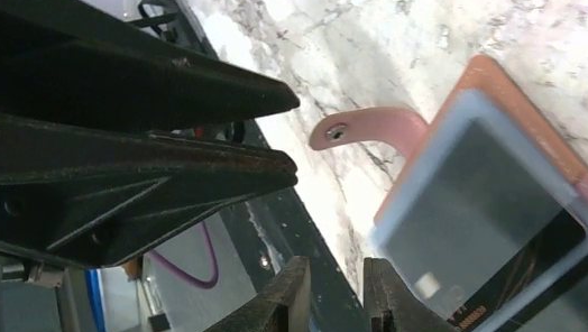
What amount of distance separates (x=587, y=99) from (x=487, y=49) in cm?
4.3

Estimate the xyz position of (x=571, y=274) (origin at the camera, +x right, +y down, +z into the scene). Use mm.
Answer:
(86, 34, 139)

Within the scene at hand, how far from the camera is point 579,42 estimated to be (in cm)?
13.9

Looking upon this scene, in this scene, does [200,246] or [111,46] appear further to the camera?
[200,246]

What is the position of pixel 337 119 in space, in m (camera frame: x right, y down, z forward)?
(0.019, -0.020, 0.212)

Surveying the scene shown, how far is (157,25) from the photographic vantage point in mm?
496

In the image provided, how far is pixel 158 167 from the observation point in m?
0.140

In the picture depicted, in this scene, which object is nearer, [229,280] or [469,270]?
[469,270]

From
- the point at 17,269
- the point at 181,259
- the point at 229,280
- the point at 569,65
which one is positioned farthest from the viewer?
the point at 181,259

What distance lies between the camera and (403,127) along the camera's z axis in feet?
0.702

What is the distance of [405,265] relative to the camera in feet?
0.686

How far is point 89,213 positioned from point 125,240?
0.021 meters

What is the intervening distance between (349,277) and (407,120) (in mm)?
109

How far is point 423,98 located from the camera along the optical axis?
20.4cm

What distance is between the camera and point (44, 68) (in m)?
0.155

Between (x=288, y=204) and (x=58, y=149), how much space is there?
0.704ft

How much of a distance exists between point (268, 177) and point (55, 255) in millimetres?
72

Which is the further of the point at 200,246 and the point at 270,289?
the point at 200,246

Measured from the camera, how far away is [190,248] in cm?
58.2

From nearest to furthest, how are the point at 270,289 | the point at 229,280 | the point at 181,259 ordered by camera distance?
the point at 270,289, the point at 229,280, the point at 181,259

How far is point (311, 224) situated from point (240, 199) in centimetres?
15.4

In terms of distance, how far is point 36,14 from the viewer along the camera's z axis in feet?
0.471

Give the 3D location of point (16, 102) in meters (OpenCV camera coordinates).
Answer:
(-0.084, -0.019, 0.163)
